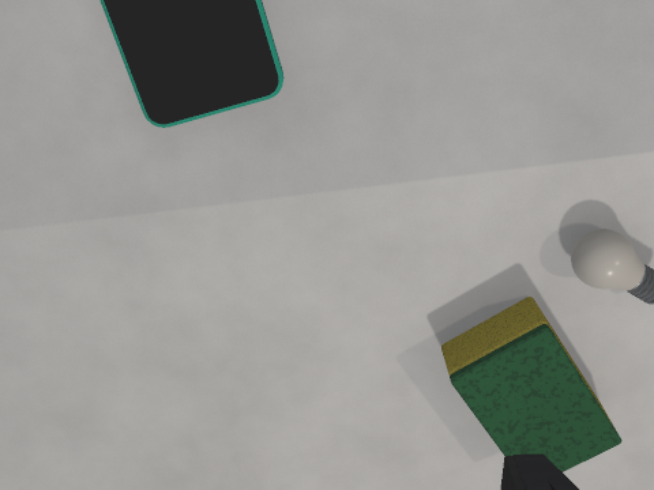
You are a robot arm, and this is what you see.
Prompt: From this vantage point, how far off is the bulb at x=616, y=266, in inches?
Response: 14.4 in

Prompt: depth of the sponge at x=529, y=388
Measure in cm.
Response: 38.9 cm

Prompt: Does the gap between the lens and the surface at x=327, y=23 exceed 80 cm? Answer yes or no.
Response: no

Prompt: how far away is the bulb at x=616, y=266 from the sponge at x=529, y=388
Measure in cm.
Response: 7.7 cm

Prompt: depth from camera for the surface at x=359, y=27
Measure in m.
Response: 0.347 m

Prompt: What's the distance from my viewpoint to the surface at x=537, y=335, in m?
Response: 0.376 m

